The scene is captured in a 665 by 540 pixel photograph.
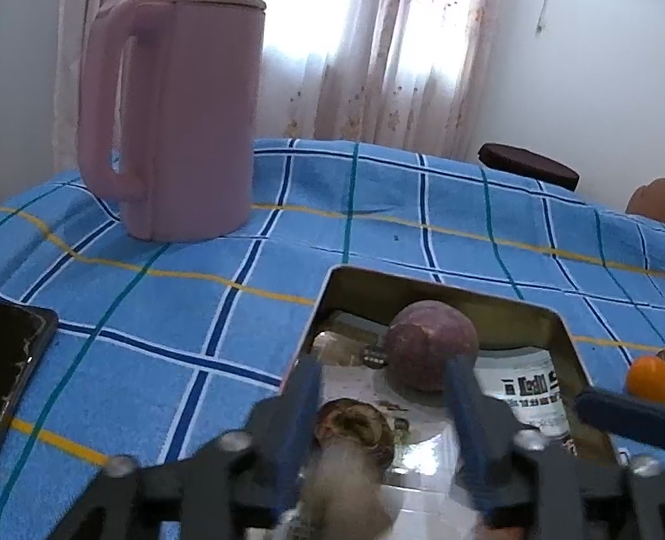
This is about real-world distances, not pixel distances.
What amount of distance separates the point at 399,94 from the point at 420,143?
1.573ft

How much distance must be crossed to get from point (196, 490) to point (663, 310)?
18.58 inches

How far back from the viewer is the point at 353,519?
4.49 inches

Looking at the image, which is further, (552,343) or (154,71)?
(154,71)

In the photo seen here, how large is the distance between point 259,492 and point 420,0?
1.88 meters

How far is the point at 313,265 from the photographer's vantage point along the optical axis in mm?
317

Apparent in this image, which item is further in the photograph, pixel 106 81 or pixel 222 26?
pixel 222 26

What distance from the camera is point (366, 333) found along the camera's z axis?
245mm

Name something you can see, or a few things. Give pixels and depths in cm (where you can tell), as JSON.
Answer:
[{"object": "round purple fruit", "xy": [433, 354], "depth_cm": 18.9}, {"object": "pale brown cut fruit", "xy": [342, 490], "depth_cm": 11.6}, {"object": "brown husked fruit", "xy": [351, 425], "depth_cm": 15.9}, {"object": "metal tray", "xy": [443, 293]}, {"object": "pink jug", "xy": [174, 116], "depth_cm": 27.9}]

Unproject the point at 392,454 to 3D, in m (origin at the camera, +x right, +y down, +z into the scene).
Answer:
(0.025, 0.082, 0.160)

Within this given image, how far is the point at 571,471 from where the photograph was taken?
6.0cm

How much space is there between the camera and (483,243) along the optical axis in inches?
15.41

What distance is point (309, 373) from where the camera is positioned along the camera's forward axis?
109mm

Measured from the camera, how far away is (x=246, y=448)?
76 millimetres

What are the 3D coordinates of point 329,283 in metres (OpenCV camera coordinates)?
(-0.002, 0.008, 0.221)

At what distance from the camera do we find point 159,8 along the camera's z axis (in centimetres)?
22.2

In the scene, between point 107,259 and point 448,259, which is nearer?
point 107,259
